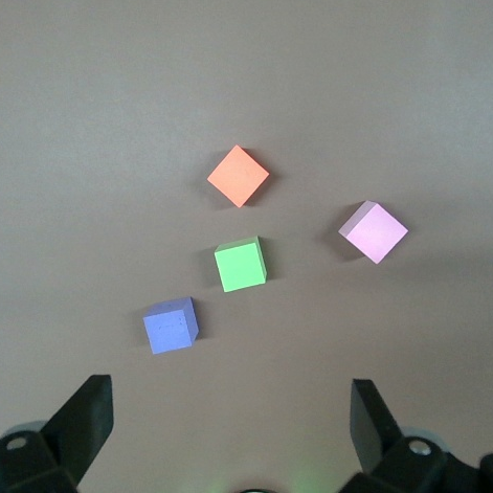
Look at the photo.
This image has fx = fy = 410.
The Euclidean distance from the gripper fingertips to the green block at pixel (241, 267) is 41 centimetres.
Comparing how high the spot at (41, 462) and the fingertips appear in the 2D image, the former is lower.
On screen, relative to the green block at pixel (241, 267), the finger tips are lower.
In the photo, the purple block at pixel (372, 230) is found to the right of the gripper.
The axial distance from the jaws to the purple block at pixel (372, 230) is 40 centimetres.
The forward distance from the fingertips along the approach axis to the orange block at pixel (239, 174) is 40 centimetres.
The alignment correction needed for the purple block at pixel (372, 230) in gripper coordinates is 17 centimetres right and 5 centimetres up.
